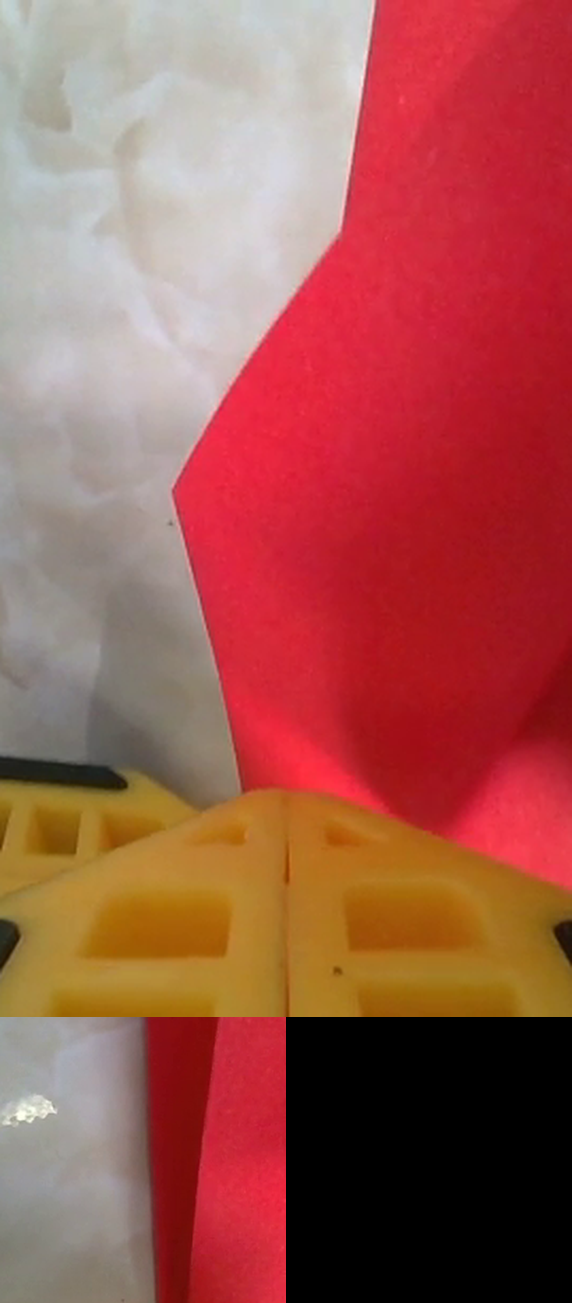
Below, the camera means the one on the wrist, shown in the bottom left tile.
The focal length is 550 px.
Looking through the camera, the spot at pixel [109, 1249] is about 7.9 cm away.
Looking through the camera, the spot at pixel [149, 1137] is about 8.2 cm away.
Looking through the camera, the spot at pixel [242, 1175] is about 8.6 cm away.
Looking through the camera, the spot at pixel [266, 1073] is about 8.6 cm away.
